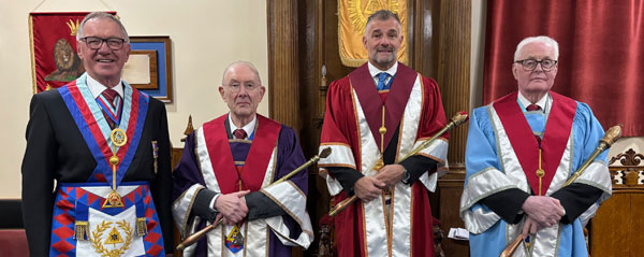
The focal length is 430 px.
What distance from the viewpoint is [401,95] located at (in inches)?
101

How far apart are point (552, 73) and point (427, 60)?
5.14ft

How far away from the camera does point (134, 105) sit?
2.17 metres

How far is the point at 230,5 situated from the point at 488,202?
304 centimetres

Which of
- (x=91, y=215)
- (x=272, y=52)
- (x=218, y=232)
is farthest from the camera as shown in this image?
(x=272, y=52)

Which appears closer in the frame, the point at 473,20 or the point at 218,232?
the point at 218,232

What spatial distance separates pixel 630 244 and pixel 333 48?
9.57 feet

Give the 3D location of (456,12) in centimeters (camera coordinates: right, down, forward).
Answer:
(112, -97, 361)

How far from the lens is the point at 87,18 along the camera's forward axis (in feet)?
6.79

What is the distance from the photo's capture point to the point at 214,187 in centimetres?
242

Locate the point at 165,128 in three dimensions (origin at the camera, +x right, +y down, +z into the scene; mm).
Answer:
(-839, 0, 2322)

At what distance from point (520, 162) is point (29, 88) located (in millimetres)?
4534

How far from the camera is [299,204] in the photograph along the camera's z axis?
2.40 m

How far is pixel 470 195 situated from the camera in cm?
235

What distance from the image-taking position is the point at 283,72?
372cm

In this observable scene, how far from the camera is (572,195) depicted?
217 cm

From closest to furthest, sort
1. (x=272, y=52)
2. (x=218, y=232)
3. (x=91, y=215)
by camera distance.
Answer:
(x=91, y=215), (x=218, y=232), (x=272, y=52)

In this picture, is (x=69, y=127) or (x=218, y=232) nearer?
(x=69, y=127)

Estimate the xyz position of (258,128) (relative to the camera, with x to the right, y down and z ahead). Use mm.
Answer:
(-369, 0, 2496)

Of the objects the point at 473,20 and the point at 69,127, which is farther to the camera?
the point at 473,20

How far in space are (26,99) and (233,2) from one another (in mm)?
2319

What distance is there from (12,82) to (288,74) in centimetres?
289

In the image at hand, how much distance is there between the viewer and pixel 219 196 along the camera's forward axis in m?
2.32
